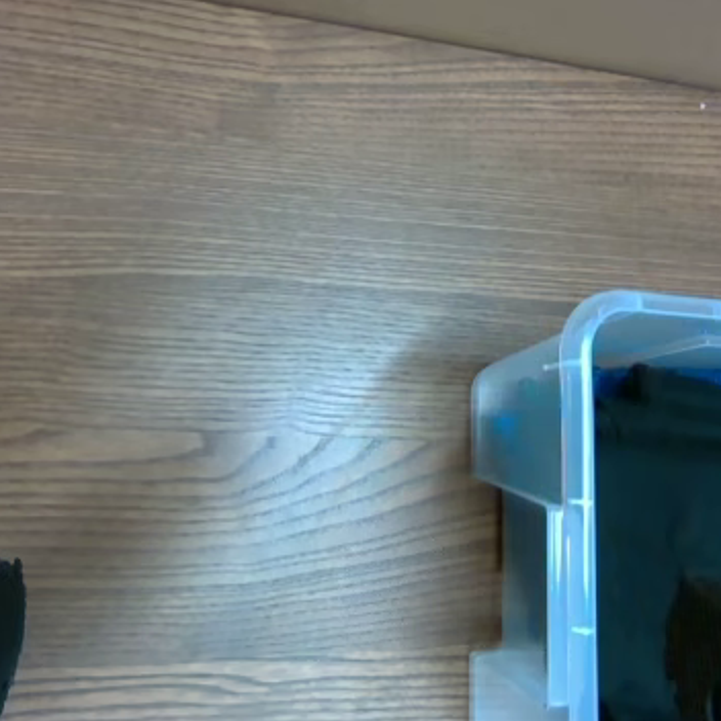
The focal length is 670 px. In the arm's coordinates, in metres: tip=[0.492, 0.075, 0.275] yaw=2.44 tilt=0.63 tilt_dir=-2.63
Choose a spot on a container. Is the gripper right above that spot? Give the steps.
Container: at (631, 328)
Where the gripper would land: (214, 485)
Offset right in the image: about 0.177 m
Offset up in the image: about 0.075 m
Image right, in the arm's axes = (cos(yaw), sin(yaw)) = (cos(2.44), sin(2.44)) = (-0.764, 0.645)
Image up, in the arm's axes = (-sin(yaw), cos(yaw)) = (-0.645, -0.764)
Move = offset right * image right + offset up * image up = 0.177 * (-0.764, 0.645) + 0.075 * (-0.645, -0.764) = (-0.184, 0.057) m
Target = tip + move = (0.492, 0.075) + (-0.184, 0.057) = (0.308, 0.132) m
Distance to move = sqrt((-0.184)^2 + 0.057^2) = 0.193 m
Lined up (within 0.02 m)? 0.193 >= 0.02, so no
